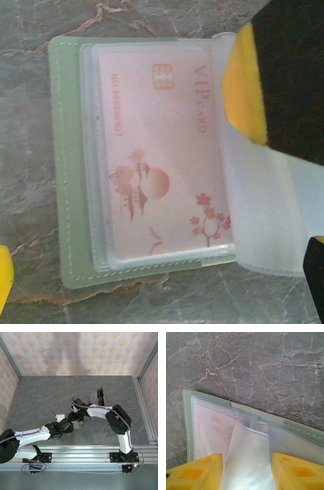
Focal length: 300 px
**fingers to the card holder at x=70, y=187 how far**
The gap is 1.9 in.

